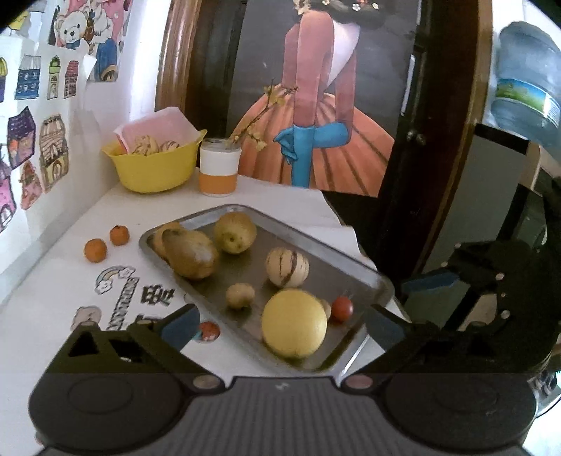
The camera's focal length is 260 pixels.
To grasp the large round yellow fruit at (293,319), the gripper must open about 2.1 inches.
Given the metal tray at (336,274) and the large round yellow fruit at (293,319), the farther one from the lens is the metal tray.
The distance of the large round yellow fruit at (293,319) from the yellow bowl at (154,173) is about 14.7 inches.
